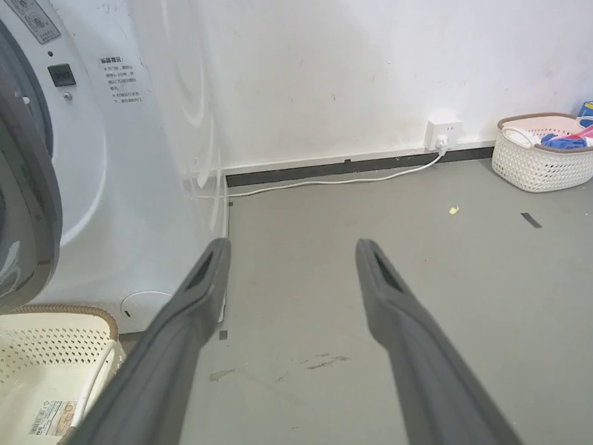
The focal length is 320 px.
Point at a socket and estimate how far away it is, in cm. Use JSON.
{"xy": [444, 124], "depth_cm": 96.3}
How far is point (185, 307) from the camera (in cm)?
8.2
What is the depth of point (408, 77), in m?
0.89
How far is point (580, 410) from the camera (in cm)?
47.5
